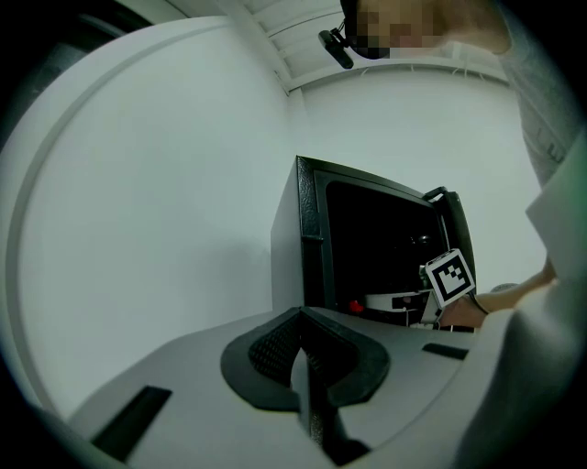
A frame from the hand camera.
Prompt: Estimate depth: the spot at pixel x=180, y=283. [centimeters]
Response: 23.5 centimeters

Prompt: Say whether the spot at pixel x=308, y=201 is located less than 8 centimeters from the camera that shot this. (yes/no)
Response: no

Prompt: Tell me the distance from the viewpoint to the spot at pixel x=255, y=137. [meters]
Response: 0.539 meters

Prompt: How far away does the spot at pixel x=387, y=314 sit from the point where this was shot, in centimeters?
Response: 21.5 centimeters

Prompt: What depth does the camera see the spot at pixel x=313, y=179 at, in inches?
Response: 6.3 inches

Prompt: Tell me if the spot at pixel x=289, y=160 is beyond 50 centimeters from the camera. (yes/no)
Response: yes

